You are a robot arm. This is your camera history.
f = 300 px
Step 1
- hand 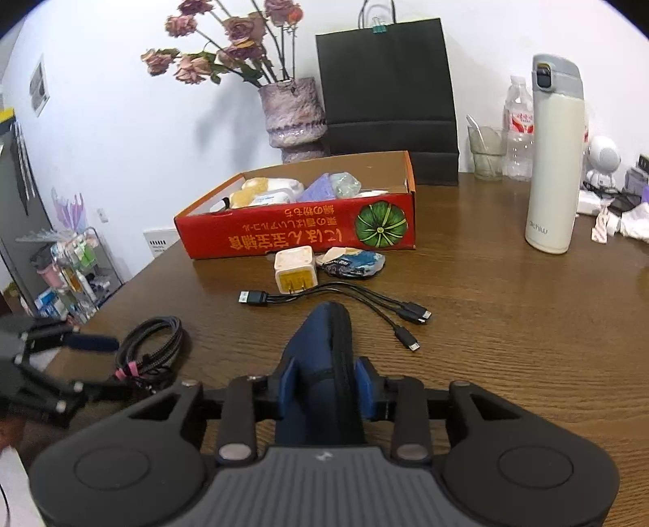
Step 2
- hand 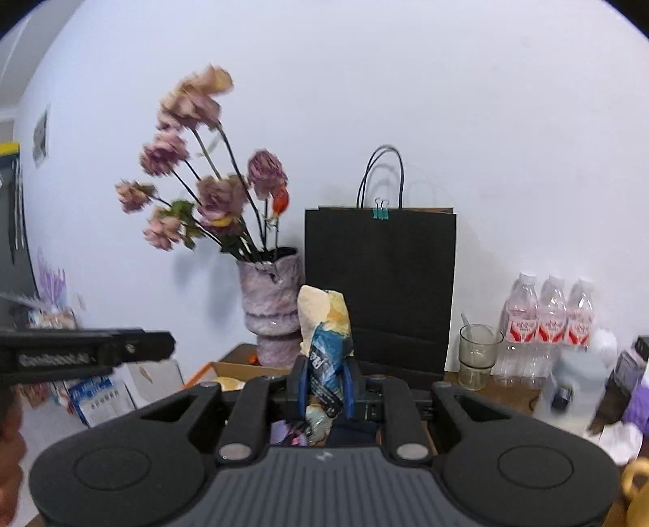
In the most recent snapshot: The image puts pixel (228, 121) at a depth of 574 mm.
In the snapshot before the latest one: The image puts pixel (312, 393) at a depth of 113 mm.
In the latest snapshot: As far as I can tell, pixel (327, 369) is 121 mm from the camera.
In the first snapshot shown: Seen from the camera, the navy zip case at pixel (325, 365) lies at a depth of 121 mm.
